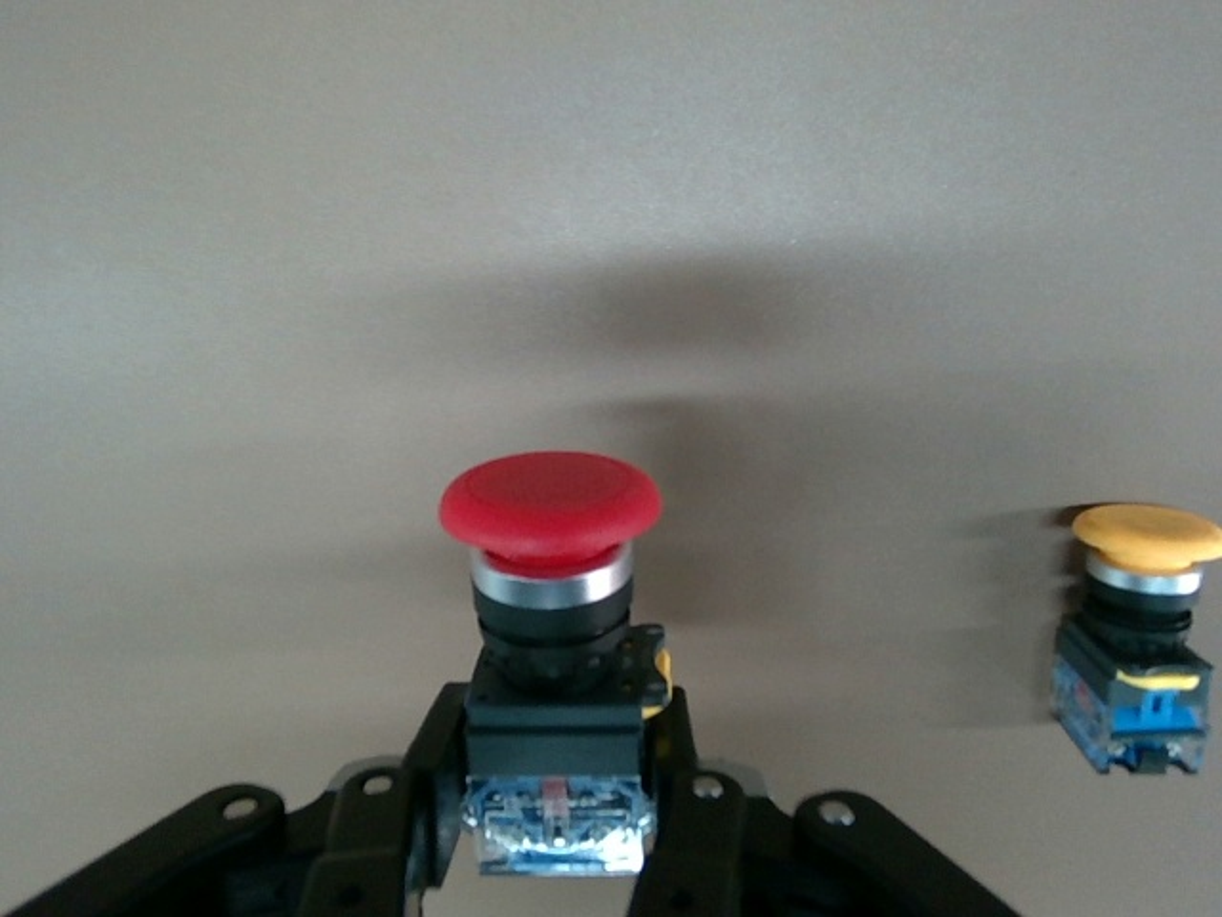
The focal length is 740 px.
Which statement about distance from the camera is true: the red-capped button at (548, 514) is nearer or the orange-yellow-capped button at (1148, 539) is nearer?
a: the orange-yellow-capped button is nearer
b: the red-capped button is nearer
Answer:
b
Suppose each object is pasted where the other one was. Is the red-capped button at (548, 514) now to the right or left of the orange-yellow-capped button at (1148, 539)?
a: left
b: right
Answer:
b
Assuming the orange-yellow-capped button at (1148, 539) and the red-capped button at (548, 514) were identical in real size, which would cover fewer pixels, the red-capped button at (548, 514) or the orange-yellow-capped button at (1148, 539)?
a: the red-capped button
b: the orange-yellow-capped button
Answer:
b
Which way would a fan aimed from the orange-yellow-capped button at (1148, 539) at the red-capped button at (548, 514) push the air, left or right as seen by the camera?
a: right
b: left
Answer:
b
